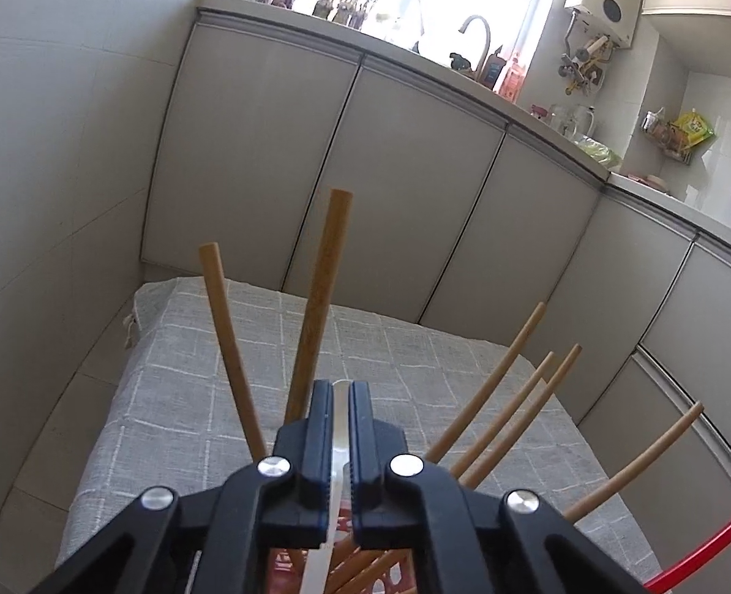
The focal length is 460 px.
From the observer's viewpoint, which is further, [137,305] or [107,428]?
[137,305]

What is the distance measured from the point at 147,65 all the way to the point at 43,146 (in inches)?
11.92

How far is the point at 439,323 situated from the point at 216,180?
0.706 m

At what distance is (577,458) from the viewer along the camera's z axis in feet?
1.385

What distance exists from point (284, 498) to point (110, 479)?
0.222 metres

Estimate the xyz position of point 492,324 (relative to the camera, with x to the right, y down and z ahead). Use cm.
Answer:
(38.5, 8.1, 110.5)

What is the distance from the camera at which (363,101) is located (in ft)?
2.494

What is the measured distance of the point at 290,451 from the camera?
0.251 feet

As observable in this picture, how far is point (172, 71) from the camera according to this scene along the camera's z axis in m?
0.623

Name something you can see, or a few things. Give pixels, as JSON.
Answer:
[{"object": "white plastic spoon", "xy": [320, 574]}]

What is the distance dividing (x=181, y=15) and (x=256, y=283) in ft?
2.199

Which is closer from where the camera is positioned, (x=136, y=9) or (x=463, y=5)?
(x=136, y=9)

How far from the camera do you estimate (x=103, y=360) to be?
0.639 metres

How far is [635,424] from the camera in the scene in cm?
68.3

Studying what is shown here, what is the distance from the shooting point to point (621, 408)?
73.6 cm

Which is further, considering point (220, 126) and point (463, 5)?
point (463, 5)

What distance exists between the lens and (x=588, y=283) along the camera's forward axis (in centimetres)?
94.9

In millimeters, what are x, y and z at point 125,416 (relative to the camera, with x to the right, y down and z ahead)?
(-190, 96, 249)
